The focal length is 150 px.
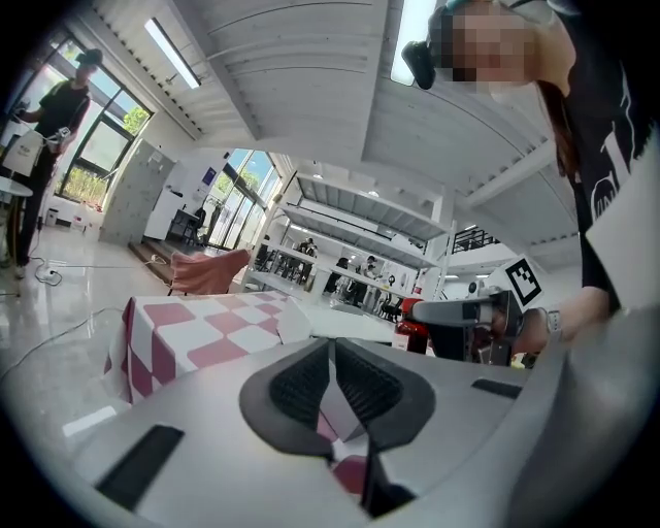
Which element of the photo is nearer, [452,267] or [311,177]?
[311,177]

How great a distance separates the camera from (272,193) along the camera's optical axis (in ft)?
24.194

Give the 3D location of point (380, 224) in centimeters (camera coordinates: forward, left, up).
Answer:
(217.1, -72.6, 56.4)

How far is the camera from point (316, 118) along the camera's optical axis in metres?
1.761

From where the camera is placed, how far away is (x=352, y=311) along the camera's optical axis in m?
0.912

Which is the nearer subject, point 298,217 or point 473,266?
point 298,217

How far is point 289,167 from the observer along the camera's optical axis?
262.05 inches

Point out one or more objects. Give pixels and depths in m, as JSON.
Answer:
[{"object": "bottle", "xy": [411, 331], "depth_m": 0.166}]

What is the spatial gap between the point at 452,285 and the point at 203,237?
30.217 ft

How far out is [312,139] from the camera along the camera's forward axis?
2224 millimetres

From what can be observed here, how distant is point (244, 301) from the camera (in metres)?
0.412

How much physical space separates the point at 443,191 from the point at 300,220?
225.0 cm

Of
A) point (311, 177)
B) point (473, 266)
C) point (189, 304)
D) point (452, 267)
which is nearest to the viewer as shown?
point (189, 304)

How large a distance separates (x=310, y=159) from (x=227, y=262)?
6.801 feet

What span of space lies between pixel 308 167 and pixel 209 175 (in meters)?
4.686

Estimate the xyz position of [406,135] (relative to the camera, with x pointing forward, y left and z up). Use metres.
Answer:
(1.562, -0.994, 1.655)

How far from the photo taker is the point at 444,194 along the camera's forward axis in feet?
6.556

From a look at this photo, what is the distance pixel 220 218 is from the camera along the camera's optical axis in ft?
15.064
